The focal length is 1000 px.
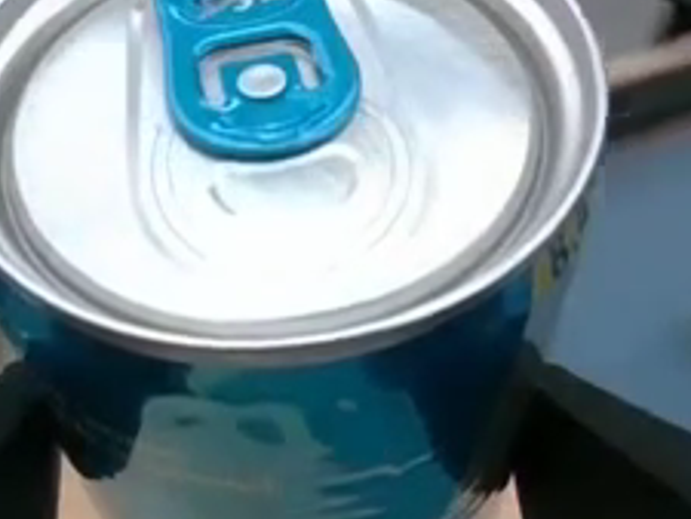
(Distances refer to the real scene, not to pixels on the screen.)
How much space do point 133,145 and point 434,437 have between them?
36 millimetres

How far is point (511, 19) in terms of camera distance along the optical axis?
0.302 ft

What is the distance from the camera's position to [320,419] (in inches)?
3.20

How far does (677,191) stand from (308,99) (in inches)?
14.78

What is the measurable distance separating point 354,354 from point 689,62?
455 millimetres

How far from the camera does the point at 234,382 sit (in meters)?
0.08

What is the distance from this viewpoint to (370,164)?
8.3 cm

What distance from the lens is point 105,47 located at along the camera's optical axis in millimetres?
91

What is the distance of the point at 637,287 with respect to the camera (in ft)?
1.28

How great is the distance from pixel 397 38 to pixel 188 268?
1.18 inches

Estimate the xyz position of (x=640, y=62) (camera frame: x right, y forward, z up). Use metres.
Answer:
(0.136, 0.490, 0.093)

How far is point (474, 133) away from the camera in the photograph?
0.282ft

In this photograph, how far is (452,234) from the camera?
80 mm

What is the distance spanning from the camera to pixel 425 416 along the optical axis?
8.6cm

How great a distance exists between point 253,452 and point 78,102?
0.04 metres

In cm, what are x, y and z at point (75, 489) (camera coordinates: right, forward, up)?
(-6.8, 24.2, -5.8)

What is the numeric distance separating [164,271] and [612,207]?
0.36 meters

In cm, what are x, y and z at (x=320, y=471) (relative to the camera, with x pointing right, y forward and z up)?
(-0.2, 8.7, -1.8)
